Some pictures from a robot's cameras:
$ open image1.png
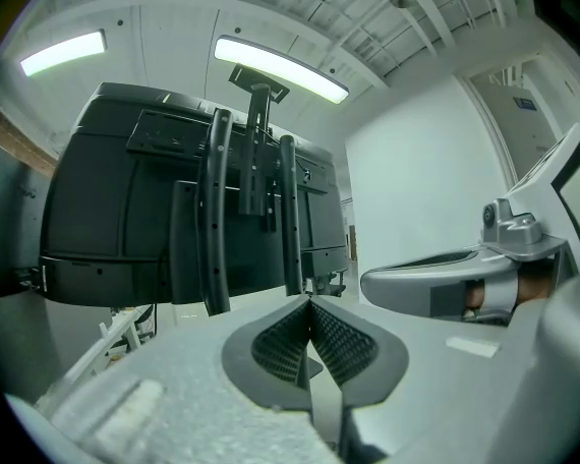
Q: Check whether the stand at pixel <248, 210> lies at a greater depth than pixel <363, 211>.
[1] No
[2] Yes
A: 1
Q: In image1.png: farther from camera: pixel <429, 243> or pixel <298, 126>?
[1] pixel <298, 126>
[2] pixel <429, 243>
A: 1
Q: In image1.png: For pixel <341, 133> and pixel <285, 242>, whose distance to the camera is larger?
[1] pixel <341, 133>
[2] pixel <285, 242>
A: 1
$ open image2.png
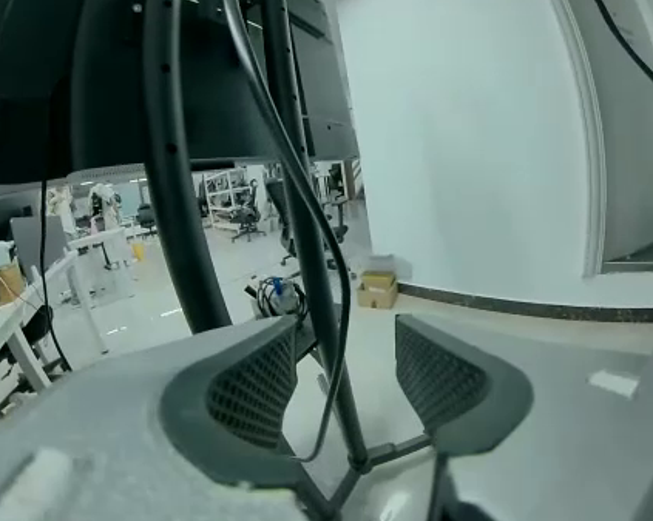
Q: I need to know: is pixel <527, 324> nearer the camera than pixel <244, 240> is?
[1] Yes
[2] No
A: 1
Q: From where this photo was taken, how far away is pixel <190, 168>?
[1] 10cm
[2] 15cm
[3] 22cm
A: 3
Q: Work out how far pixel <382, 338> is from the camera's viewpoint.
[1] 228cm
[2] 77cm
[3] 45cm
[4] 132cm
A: 4
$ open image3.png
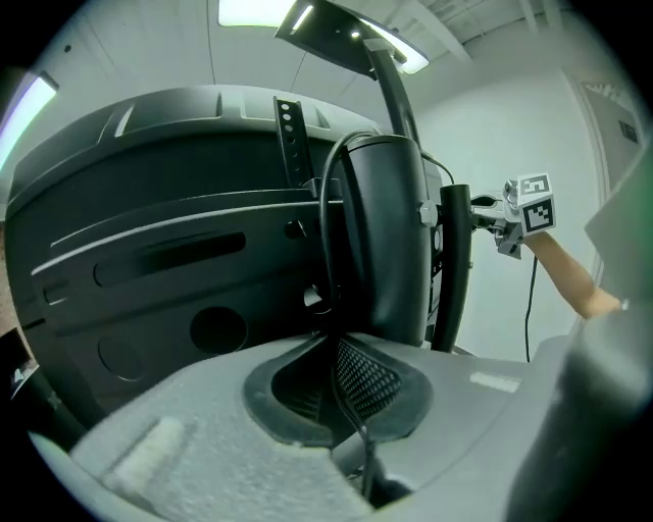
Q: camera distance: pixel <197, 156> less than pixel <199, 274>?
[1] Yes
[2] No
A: 2
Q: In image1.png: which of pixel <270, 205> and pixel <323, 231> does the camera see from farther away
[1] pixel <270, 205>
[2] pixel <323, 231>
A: 2
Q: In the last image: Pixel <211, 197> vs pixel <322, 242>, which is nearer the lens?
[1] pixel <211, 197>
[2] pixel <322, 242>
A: 1
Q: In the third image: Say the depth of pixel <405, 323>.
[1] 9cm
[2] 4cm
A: 1
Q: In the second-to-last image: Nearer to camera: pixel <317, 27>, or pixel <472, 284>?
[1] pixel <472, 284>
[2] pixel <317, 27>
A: 2
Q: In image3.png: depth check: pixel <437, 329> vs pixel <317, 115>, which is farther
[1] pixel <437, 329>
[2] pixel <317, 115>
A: 1
